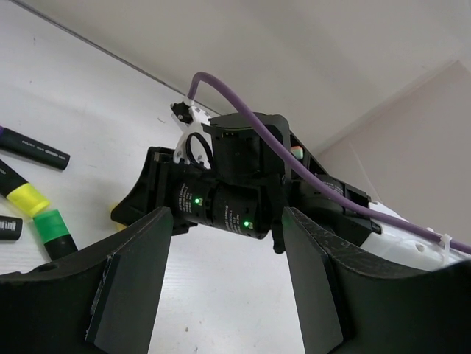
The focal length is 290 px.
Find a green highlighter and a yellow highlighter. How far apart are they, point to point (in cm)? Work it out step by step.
Green highlighter: pixel (57, 241), depth ≈ 30.0 cm
Yellow highlighter: pixel (20, 192), depth ≈ 29.9 cm
Offset in the image plane ≈ 6.5 cm
Depth offset = 30.0 − 29.9 = 0.1 cm
Distance = √(offset in the image plane² + depth offset²) = √(6.5² + 0.1²) = 6.5 cm
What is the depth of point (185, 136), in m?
0.31
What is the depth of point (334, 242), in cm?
9.4
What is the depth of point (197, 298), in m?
0.40
